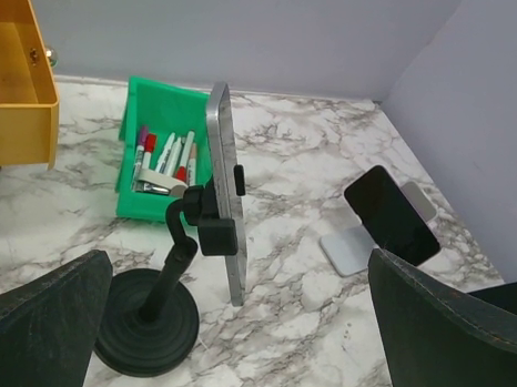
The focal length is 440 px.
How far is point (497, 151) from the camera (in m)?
0.78
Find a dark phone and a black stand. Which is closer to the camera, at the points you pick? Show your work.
Dark phone: pixel (394, 224), depth ≈ 58.9 cm
Black stand: pixel (148, 335), depth ≈ 42.4 cm
Compare the depths: 42.4 < 58.9
Answer: black stand
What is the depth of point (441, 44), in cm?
85.5
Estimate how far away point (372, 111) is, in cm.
92.7
